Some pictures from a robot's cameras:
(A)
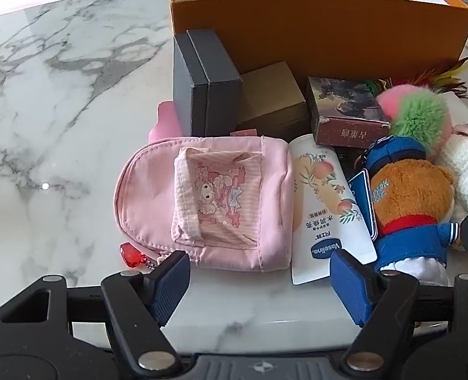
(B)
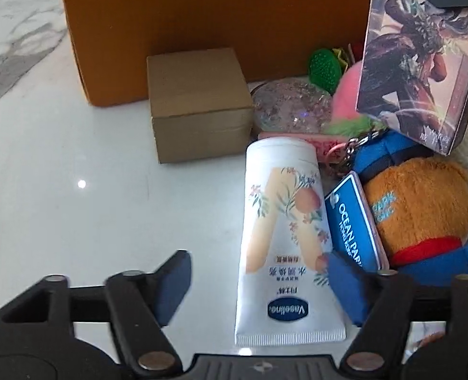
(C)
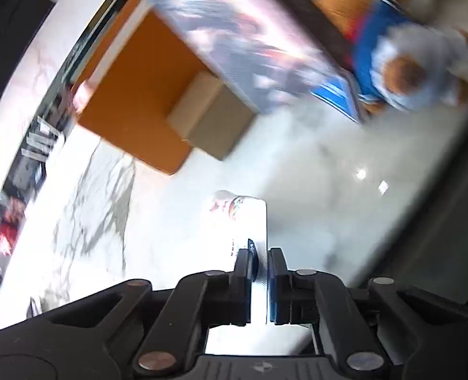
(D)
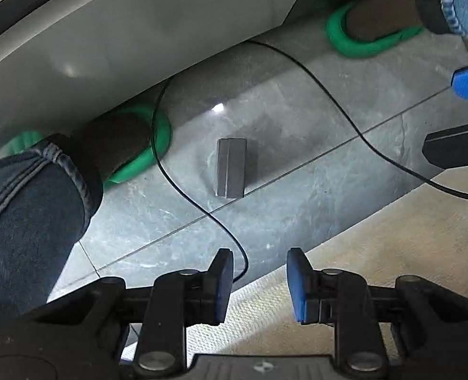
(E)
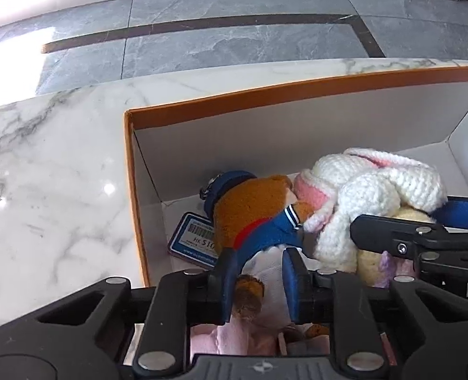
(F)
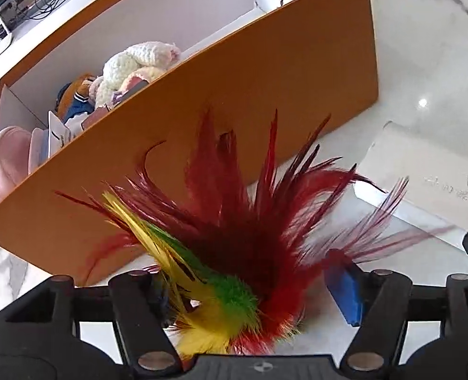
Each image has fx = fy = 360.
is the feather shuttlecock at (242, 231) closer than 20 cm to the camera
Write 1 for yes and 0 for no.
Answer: 1
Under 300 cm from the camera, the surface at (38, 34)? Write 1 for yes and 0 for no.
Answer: 1
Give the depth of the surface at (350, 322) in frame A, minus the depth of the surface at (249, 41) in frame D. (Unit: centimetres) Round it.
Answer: -27 cm.
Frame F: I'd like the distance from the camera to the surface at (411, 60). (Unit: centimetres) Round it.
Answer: 28 cm.
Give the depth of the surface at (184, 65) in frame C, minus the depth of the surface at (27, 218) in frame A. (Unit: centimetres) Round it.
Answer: 5 cm.
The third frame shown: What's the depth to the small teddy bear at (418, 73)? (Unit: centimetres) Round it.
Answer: 15 cm.
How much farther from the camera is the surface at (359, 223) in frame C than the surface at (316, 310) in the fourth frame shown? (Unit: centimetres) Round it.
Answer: 9 cm.
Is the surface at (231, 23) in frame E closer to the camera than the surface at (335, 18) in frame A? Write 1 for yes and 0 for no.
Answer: 0
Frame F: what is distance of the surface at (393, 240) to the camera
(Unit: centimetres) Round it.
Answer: 21 cm.
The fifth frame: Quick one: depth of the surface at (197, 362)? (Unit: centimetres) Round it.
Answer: 6 cm.
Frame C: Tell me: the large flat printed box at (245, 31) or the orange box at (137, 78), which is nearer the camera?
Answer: The large flat printed box.
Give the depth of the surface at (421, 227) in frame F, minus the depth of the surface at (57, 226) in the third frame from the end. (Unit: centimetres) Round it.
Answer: -8 cm.
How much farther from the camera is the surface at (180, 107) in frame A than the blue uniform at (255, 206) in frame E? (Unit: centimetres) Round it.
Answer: 5 cm.
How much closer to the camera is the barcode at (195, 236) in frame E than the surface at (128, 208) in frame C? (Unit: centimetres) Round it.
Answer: 15 cm.
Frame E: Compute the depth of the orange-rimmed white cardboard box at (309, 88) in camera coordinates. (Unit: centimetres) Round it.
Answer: 21 cm.
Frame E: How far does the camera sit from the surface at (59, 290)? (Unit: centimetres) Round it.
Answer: 26 cm.
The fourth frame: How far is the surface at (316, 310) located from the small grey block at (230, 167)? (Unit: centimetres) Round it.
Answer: 40 cm.
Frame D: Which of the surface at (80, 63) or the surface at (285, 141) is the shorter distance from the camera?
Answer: The surface at (80, 63).
